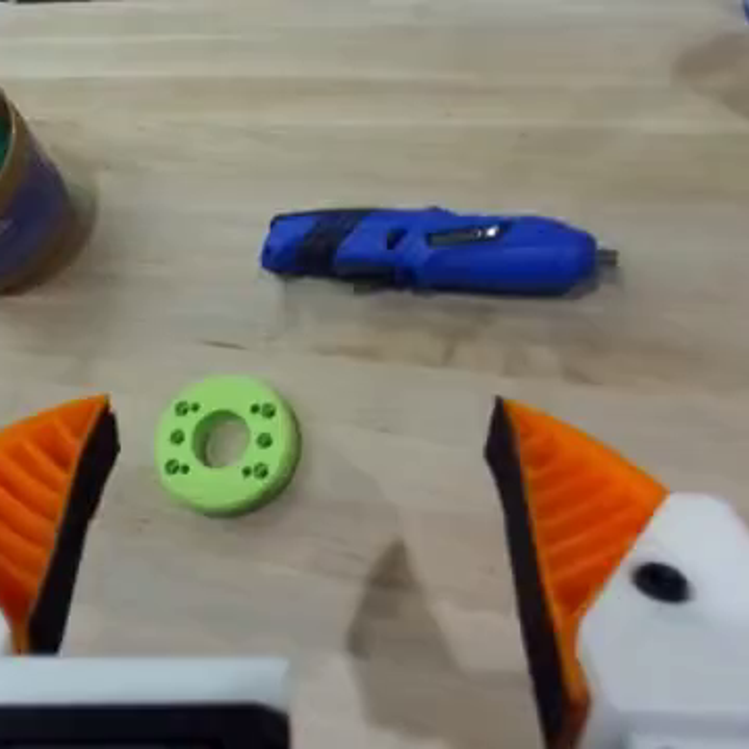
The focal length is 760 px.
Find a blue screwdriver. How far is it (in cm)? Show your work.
Position in the image: (425, 248)
Edge pixels: (265, 241), (616, 258)
Apparent size = √((616 - 265)² + (258 - 241)²) = 351 px
Physical size ≈ 21.9 cm
Depth = focal length · physical size / apparent size = 760 · 21.9 / 351 = 47.4 cm
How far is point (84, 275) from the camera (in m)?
0.572
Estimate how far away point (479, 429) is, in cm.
45.1
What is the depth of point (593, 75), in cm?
52.4
